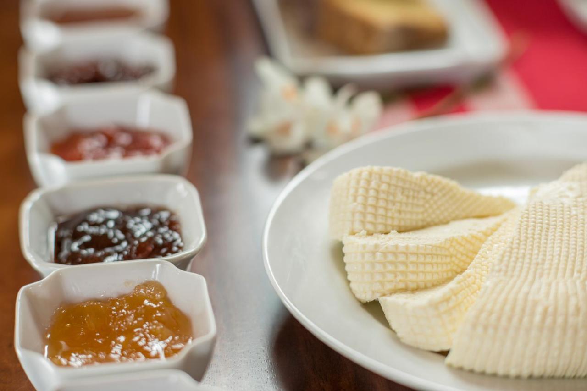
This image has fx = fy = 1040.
Report the longest visible dimension of the white rectangular dish near <109, 196>. I need it in centimetres.
Answer:
8.3 cm
Which is more close to camera, the white rectangular dish near <109, 196> or the white flower ornament near <309, 112>?
Answer:
The white rectangular dish
Before I go further, how long is the white flower ornament near <309, 112>, in centimetres?
Answer:
6.7 cm
